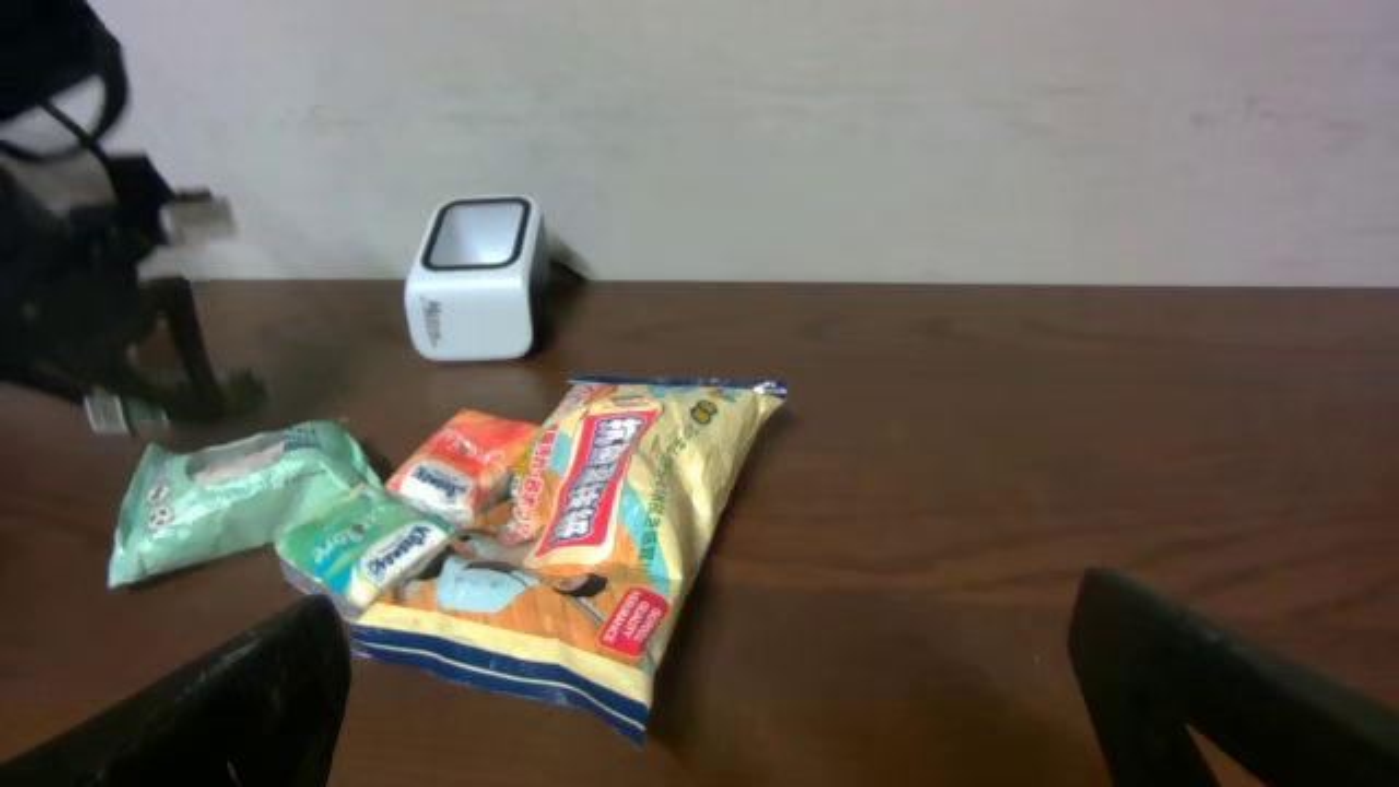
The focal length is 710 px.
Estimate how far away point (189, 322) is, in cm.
36.6
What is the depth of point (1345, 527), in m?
0.336
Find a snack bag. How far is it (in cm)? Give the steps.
Pixel: (210, 501)
Edges: (118, 520), (362, 452)
Span in pixels = sqrt((362 - 118)^2 + (520 - 452)^2) = 253 px
True span: about 11.9 cm
Depth = focal length * true span / span in pixels = 710 * 11.9 / 253 = 33.4 cm
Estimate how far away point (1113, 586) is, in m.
0.086
